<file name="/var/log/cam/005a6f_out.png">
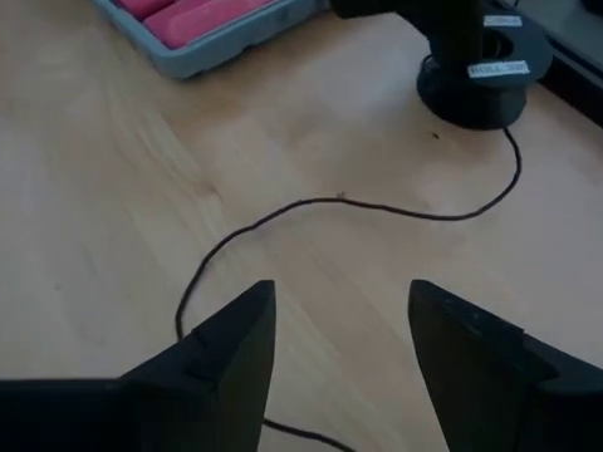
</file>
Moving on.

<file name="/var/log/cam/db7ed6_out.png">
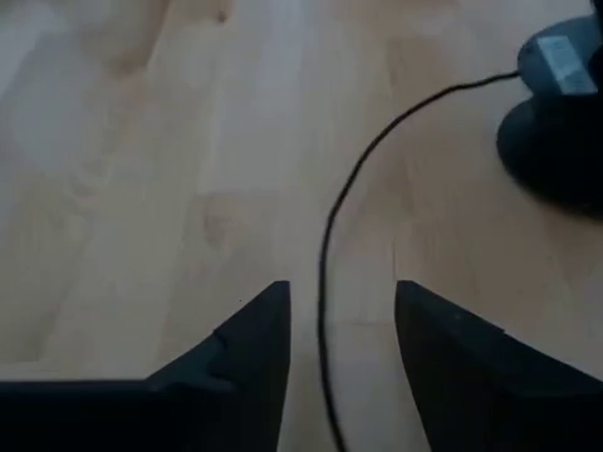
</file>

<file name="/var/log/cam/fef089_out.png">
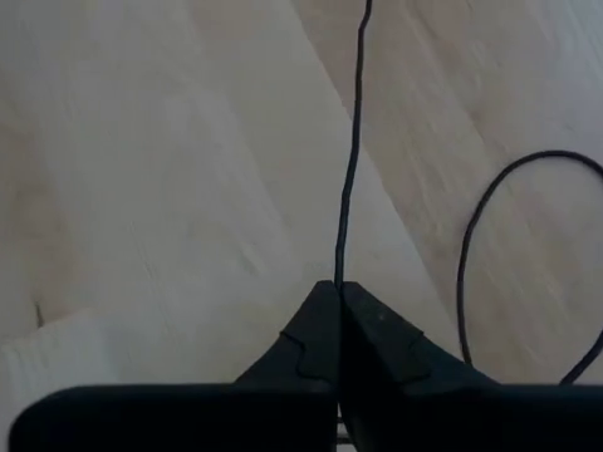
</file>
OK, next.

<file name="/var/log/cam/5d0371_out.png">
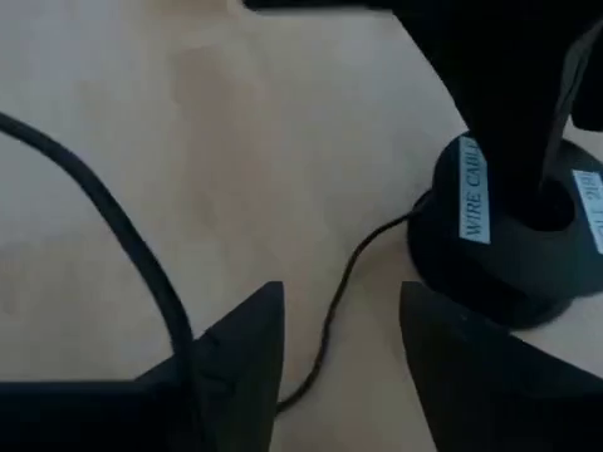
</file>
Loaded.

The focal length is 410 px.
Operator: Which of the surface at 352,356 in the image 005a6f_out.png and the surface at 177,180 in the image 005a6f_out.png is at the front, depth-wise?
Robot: the surface at 352,356 in the image 005a6f_out.png
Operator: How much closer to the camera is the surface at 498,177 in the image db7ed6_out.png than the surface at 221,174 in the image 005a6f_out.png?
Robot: 7.0 centimetres
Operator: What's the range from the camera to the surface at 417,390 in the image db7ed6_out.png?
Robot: ~8.9 centimetres
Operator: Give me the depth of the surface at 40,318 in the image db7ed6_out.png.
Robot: ~14.7 centimetres
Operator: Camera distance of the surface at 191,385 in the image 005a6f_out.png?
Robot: ~5.6 centimetres
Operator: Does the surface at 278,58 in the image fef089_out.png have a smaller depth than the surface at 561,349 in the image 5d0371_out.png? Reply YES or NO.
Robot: NO
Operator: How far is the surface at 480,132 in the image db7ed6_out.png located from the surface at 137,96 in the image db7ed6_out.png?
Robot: ~17.0 centimetres
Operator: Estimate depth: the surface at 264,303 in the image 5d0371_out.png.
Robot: ~8.9 centimetres
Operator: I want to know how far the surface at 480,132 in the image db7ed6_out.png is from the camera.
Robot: ~16.7 centimetres
